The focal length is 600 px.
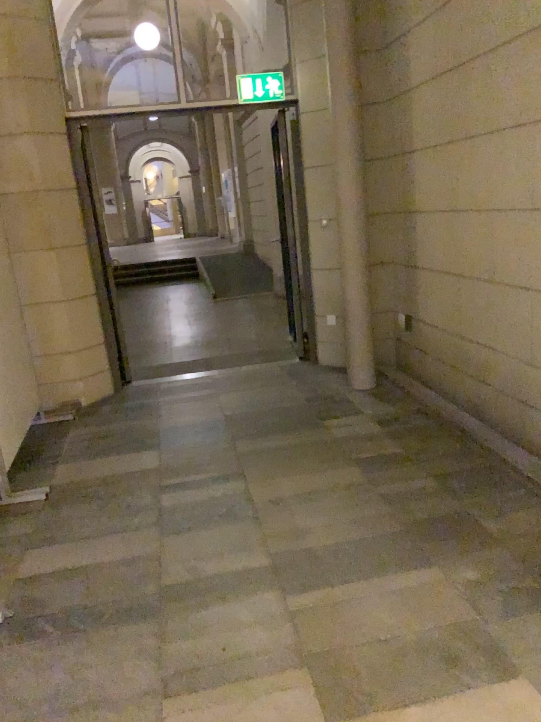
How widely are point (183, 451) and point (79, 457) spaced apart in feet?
2.12

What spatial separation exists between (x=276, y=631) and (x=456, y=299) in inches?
99.7

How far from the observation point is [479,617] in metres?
2.00

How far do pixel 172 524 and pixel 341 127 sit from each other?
3.07 metres

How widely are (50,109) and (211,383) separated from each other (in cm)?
235

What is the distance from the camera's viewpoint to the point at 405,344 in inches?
187

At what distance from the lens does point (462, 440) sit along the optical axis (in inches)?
136

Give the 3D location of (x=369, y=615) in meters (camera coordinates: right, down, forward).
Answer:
(0.34, 0.90, 2.06)

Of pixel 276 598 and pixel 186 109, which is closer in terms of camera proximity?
pixel 276 598

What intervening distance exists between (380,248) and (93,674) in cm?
365

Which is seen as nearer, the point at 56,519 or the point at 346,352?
the point at 56,519

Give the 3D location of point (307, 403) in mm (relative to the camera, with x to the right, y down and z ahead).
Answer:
(268, 356, 4262)

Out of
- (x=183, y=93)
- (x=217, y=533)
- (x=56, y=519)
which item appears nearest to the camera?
(x=217, y=533)

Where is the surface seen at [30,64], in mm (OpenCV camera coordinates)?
(-1669, -2016, 4211)

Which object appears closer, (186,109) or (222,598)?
(222,598)

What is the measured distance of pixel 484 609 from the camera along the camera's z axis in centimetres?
203

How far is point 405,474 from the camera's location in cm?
306

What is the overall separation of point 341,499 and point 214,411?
159 centimetres

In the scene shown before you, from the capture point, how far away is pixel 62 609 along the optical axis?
7.36 feet

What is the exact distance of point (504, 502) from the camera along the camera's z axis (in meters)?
2.67

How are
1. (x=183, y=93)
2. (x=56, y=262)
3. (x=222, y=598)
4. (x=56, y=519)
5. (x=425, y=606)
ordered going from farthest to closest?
(x=183, y=93) > (x=56, y=262) > (x=56, y=519) > (x=222, y=598) > (x=425, y=606)

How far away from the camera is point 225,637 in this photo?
6.61 feet

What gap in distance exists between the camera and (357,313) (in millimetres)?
4344
